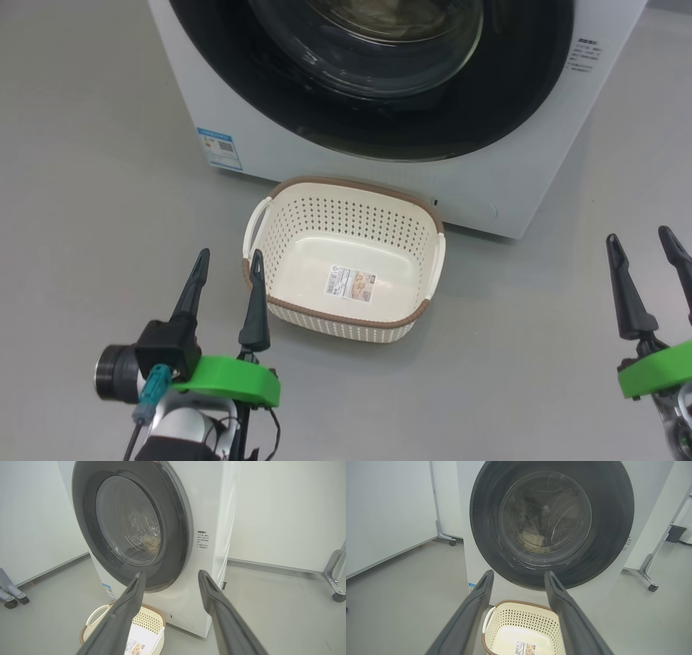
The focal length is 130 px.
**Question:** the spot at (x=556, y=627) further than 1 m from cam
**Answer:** No.

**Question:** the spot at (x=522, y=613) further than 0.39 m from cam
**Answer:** Yes.

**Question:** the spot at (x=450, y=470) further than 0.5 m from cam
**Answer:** Yes.

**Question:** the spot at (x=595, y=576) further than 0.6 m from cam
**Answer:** No.

